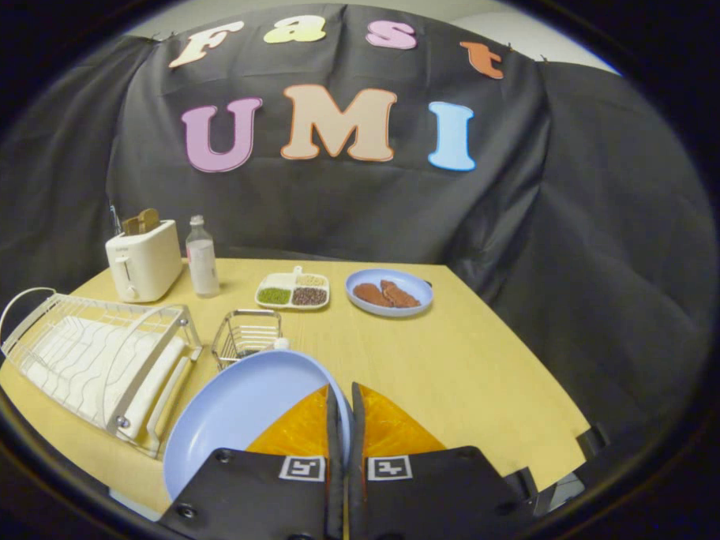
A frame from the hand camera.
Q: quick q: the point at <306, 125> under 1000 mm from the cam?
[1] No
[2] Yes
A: 2
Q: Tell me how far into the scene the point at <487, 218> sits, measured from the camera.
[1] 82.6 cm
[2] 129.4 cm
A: 1
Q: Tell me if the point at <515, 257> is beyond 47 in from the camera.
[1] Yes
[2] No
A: 2
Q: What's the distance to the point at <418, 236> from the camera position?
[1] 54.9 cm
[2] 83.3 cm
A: 2
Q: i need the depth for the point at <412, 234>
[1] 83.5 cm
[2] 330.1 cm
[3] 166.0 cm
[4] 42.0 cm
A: 1
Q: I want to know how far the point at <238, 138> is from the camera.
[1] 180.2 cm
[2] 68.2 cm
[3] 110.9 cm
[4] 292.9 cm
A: 2
